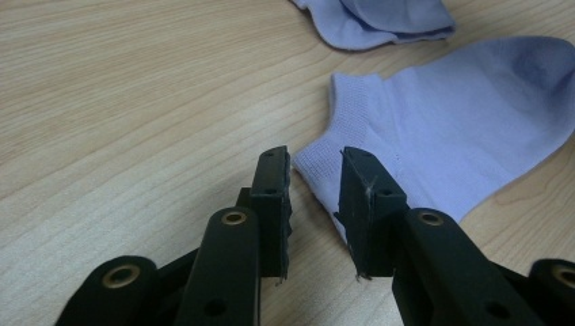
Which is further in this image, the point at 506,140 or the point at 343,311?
the point at 506,140

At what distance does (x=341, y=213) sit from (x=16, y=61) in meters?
0.160

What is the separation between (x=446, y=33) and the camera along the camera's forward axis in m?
0.196

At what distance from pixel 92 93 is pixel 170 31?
0.053m

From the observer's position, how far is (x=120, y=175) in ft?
0.388

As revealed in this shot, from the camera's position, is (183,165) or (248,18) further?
(248,18)

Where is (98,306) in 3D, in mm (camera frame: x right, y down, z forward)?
(-33, 25, 51)

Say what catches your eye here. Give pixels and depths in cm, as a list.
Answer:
- flat sock (463,122): 16.0 cm

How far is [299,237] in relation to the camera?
4.69 inches

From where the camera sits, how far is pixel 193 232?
4.45 inches

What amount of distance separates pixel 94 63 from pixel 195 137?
6.5cm

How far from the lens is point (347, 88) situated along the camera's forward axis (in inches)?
5.75

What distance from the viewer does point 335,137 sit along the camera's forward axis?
12.9cm

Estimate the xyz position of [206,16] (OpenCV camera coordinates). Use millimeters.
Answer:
(-47, -85, 170)

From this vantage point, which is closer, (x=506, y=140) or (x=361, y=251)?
(x=361, y=251)

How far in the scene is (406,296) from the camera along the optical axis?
0.067 meters

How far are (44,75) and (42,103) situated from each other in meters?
0.017

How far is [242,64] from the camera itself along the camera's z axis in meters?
0.157
